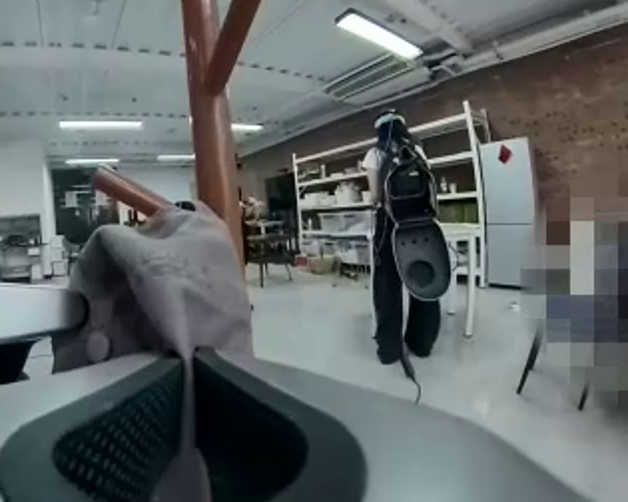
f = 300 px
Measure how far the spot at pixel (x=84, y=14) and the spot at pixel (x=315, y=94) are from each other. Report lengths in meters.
3.44 m
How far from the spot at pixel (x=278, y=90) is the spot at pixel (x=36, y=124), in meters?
3.80 m
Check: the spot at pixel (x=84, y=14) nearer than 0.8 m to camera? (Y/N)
N
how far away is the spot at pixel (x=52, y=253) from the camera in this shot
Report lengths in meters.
3.73 m
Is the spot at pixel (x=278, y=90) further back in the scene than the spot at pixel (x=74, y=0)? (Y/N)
Y
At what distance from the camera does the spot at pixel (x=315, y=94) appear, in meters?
4.38 m
